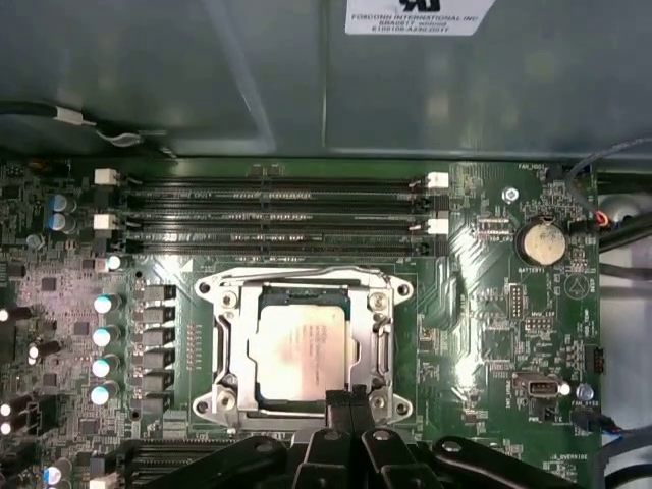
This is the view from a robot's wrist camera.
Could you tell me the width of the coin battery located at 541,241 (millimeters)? 23
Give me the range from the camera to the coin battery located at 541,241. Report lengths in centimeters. 18.9
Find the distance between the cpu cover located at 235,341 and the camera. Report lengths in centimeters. 18.5
